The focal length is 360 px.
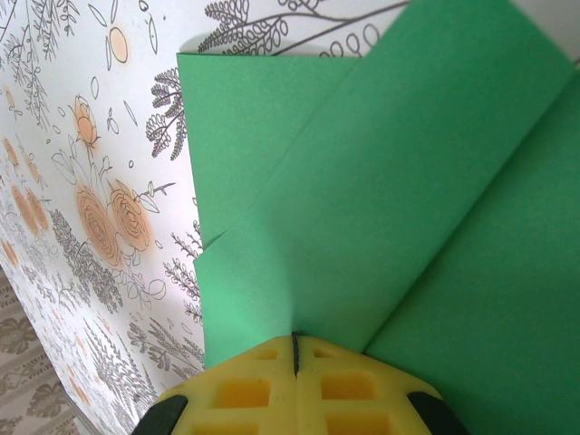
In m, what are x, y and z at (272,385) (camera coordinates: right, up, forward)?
(-0.004, -0.032, 0.067)

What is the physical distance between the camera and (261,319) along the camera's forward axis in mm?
95

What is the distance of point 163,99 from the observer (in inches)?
3.67

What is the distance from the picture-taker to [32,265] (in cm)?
33.9

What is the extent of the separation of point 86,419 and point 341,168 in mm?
665

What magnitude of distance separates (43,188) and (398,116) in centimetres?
22.4

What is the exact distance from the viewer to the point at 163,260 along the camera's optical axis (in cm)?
13.1

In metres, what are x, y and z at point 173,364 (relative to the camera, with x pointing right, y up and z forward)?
(-0.057, -0.071, 0.168)

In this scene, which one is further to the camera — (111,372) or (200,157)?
(111,372)

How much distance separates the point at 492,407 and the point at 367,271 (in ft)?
0.104

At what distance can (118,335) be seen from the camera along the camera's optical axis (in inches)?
8.60

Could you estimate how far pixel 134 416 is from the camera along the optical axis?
0.280 meters

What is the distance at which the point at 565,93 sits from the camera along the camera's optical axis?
40 mm

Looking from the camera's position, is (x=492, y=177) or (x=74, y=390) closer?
(x=492, y=177)

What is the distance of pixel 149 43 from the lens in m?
0.088

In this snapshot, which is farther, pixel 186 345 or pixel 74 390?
pixel 74 390

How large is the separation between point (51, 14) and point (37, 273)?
0.976 feet

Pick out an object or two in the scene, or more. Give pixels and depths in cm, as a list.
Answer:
- paper [362, 199]: 6.2 cm
